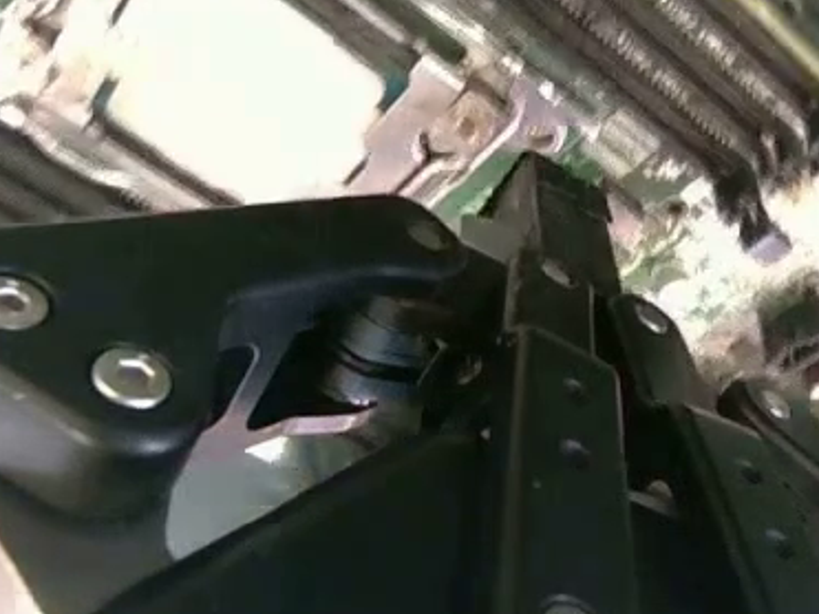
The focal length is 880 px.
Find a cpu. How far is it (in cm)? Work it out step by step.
Position in the image: (239, 85)
Endpoints: (126, 13), (352, 164)
Size in pixels = sqrt((352 - 126)^2 + (164 - 13)^2) = 272 px
True size: about 4.8 cm
Depth = focal length * true size / size in pixels = 880 * 4.8 / 272 = 15.5 cm
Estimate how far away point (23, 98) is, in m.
0.170
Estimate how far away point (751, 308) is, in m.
0.194
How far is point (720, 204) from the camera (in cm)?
16.4
